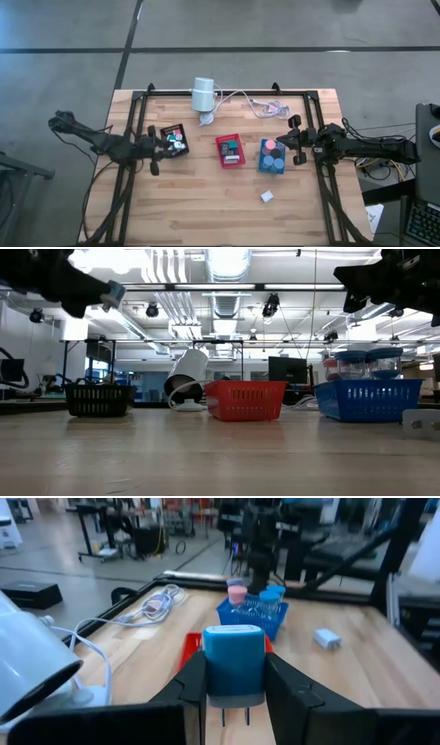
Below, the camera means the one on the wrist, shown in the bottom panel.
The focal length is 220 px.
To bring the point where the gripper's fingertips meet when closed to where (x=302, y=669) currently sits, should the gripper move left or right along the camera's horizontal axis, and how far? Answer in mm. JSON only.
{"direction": "right", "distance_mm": 142}

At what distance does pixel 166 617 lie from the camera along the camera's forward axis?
58.7 centimetres

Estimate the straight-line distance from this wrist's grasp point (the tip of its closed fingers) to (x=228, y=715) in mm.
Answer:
246

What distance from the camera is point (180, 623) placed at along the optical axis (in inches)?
21.92

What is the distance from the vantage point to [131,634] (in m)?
0.51

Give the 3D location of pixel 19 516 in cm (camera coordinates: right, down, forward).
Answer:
(-399.7, -213.3, 437.7)

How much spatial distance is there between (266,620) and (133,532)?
160.17 inches

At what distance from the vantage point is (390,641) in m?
0.51

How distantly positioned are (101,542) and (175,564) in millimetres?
1557

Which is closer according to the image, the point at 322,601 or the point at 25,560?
the point at 322,601

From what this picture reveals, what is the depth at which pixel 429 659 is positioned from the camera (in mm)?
454

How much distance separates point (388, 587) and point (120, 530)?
468.7 centimetres

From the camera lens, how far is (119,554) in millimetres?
4063

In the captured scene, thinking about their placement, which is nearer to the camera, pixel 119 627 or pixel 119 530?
pixel 119 627

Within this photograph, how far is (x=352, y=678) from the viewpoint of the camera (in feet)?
1.31

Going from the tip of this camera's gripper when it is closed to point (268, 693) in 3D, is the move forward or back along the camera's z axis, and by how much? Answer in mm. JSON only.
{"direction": "back", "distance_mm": 18}

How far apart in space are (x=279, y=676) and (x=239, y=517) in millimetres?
490

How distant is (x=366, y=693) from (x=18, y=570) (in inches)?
178.37

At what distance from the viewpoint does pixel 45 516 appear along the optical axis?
459.1cm

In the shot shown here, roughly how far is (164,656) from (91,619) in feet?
0.68

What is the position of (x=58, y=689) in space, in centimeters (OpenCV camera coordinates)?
(-25.5, 10.3, 34.2)

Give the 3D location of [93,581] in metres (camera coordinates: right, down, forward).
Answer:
(-1.786, -0.590, 3.082)

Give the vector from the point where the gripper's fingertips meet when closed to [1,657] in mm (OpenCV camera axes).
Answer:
(-253, 18, 133)

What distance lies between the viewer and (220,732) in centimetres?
30.2

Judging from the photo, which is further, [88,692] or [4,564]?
[4,564]

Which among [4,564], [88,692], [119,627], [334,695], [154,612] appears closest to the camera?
[334,695]

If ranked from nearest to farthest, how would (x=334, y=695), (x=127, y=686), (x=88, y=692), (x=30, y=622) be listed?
(x=334, y=695) < (x=30, y=622) < (x=88, y=692) < (x=127, y=686)
